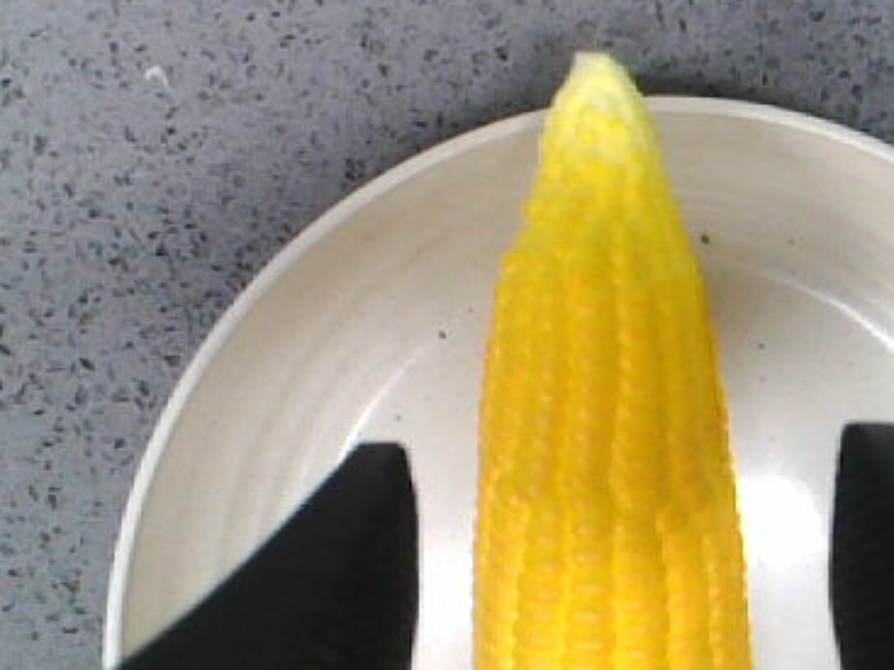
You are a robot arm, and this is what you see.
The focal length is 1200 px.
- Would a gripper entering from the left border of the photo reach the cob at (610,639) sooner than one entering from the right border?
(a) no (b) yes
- (a)
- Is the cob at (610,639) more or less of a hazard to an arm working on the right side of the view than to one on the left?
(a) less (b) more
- (b)
